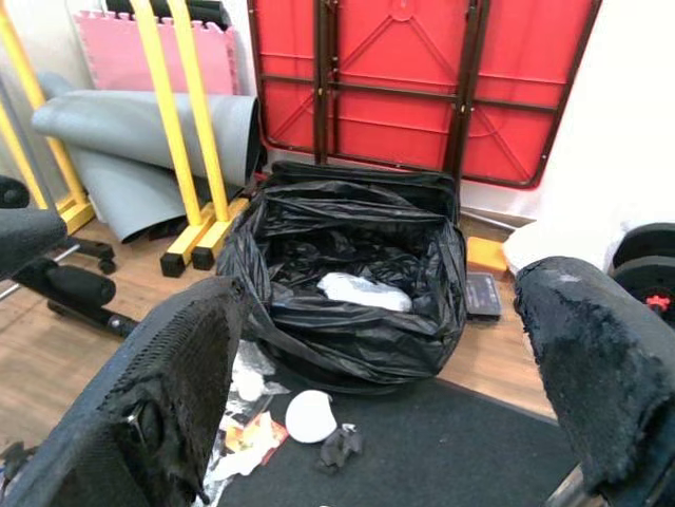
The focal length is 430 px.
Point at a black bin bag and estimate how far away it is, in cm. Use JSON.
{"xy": [317, 221], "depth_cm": 96.2}
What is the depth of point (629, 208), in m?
1.043
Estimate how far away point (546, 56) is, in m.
0.985
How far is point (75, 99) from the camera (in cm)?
120.8
